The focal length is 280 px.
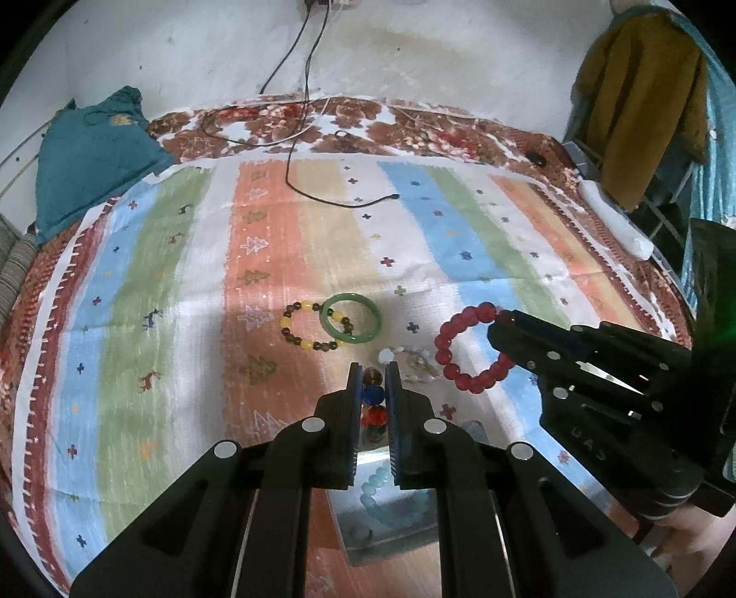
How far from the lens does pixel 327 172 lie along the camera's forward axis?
54.0 cm

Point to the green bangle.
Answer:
(351, 317)

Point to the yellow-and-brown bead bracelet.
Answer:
(303, 324)

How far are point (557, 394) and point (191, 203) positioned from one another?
569mm

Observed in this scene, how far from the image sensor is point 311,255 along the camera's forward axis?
15.54 inches

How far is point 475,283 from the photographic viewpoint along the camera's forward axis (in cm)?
41.3

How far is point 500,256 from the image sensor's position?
0.47 m

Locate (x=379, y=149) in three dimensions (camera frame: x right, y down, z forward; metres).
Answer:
(0.016, -0.405, 0.664)

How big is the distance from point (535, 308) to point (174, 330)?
52.6cm

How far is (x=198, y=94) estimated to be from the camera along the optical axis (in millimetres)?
593

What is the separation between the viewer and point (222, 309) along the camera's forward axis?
31.0 cm

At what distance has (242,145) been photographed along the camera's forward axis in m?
0.57

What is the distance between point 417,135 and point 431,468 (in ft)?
2.91

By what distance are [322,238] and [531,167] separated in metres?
0.88

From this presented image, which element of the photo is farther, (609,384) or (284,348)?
(284,348)

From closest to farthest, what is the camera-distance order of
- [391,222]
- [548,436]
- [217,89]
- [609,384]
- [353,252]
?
[609,384] → [548,436] → [353,252] → [391,222] → [217,89]

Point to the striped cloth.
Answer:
(207, 275)

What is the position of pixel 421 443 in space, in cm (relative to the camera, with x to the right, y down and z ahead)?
(1.4, 4.0, 7.3)

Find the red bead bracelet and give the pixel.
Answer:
(468,349)

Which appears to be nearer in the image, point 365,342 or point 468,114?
point 365,342

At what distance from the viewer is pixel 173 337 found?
0.27 meters
